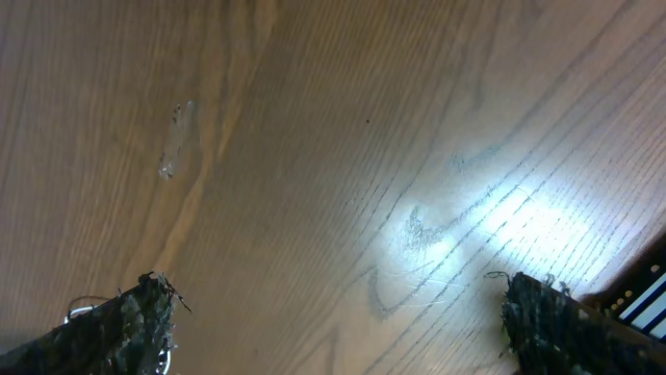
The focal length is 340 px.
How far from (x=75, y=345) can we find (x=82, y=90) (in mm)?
325

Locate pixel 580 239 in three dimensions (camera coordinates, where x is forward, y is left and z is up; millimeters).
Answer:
(301, -225, -48)

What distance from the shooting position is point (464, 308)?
337 mm

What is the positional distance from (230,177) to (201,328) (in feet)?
0.622

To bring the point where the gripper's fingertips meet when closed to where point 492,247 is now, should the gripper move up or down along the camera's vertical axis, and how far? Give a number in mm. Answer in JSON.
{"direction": "down", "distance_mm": 22}

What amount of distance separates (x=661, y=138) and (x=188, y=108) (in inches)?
15.46

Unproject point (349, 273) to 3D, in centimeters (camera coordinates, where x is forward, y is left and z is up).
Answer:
(33.8, -1.9, -8.7)

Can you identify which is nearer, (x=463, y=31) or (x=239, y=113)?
(x=463, y=31)

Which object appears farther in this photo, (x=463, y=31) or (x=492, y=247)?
(x=492, y=247)

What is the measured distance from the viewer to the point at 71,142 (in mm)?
325

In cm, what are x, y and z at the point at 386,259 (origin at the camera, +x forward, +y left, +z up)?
(32.9, -5.5, -7.2)

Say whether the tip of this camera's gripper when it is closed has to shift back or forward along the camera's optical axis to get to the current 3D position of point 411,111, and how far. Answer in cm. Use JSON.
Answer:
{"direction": "forward", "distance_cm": 18.6}

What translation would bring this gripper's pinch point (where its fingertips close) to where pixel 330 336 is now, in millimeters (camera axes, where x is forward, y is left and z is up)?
(272, -1, -129)

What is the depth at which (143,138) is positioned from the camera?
315 millimetres

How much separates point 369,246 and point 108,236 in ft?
0.904

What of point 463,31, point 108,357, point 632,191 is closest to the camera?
point 108,357

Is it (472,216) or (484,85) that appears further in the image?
(472,216)

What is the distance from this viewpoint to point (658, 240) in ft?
0.964

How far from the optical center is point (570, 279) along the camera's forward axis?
1.033ft

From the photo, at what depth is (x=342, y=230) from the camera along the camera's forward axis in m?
0.323

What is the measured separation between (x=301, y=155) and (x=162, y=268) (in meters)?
0.201

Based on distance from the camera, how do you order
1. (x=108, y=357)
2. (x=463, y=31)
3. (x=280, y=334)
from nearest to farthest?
(x=108, y=357) → (x=463, y=31) → (x=280, y=334)

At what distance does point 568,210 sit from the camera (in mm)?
294

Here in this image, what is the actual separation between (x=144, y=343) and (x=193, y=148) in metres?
0.253

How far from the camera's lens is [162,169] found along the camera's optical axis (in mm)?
323

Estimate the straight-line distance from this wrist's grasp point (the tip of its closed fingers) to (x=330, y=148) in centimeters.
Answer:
21.5

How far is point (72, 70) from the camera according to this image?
0.989 feet
